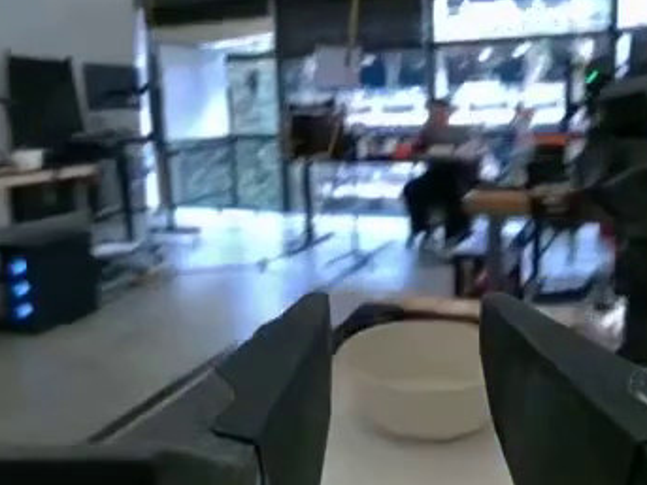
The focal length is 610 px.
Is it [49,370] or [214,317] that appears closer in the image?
[49,370]

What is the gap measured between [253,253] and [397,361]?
147.33 inches

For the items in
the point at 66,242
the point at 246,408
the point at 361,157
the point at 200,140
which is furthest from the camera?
the point at 200,140

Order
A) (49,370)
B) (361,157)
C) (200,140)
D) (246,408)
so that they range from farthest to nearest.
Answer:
(200,140), (361,157), (49,370), (246,408)

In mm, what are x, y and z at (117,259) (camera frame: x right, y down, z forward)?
(-1314, 104, 3982)

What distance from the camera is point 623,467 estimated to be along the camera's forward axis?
60 millimetres

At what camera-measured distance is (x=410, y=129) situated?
388.0 cm

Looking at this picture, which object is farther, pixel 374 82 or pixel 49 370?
pixel 374 82

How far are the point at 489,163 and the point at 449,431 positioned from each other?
325.0 cm

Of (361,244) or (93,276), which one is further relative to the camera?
(361,244)

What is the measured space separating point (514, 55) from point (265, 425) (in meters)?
4.25

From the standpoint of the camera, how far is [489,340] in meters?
0.10

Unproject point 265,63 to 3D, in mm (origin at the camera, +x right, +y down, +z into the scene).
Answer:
(-444, -1379, 4659)

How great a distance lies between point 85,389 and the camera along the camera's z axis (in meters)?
2.42

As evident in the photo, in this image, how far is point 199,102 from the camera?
15.730ft

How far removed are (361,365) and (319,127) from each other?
333.3 cm

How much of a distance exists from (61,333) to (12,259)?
423 mm

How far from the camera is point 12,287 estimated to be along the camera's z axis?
9.598 feet

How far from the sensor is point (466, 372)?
0.65m

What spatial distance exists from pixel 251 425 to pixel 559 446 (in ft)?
0.13

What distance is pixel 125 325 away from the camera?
10.217 ft

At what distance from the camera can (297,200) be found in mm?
4715

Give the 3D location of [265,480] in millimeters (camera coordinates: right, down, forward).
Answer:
(-6, 24, 62)
